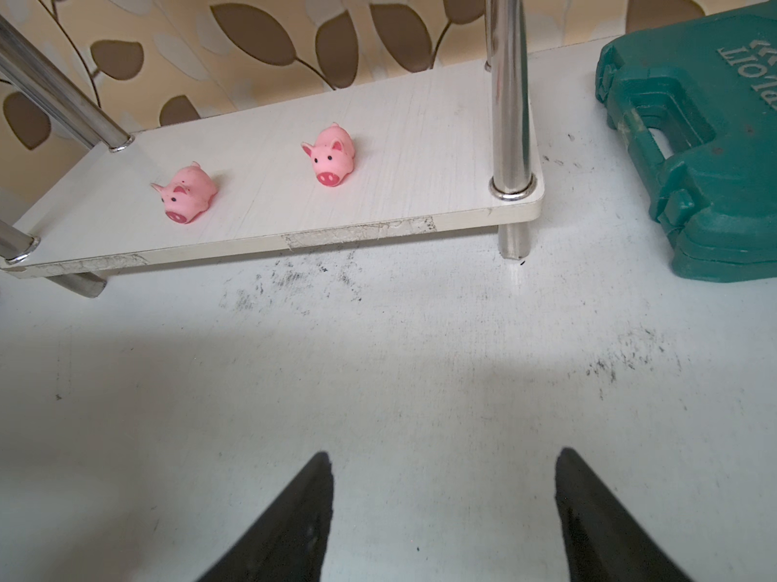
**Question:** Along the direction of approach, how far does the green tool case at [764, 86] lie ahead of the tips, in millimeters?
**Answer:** 202 millimeters

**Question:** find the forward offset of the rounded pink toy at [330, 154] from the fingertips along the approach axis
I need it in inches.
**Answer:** 8.2 inches

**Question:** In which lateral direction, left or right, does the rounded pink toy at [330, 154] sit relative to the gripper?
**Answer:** left

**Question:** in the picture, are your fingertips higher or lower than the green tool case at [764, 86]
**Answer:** lower

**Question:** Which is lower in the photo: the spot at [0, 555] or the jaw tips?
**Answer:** the spot at [0, 555]

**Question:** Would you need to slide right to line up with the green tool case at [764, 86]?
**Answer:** yes

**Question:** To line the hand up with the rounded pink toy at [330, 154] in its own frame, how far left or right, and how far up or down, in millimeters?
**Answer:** left 85 millimeters, then up 60 millimeters

